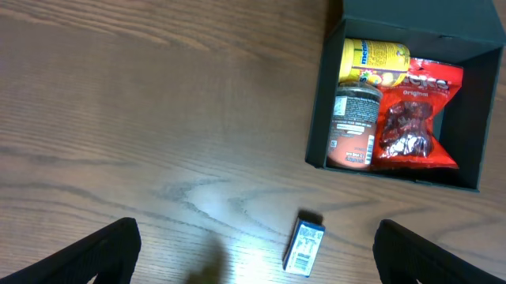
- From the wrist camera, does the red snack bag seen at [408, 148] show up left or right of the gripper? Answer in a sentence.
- Horizontally, the red snack bag seen at [408, 148] is offset from the gripper to the right.
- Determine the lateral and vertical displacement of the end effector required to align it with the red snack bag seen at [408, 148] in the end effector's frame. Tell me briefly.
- Move 20.2 centimeters to the right and 8.3 centimeters down.
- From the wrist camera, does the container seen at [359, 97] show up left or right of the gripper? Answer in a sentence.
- Horizontally, the container seen at [359, 97] is offset from the gripper to the right.
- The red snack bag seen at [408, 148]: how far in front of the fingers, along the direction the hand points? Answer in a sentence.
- The approach depth from the fingertips to the red snack bag seen at [408, 148] is about 22.7 centimeters.
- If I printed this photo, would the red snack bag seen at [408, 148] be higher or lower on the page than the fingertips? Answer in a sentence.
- In the photo, the red snack bag seen at [408, 148] appears higher than the fingertips.
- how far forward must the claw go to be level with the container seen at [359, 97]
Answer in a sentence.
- Ignoring sideways offset, the container seen at [359, 97] is ahead of the fingertips along the approach axis by 23.1 centimeters.
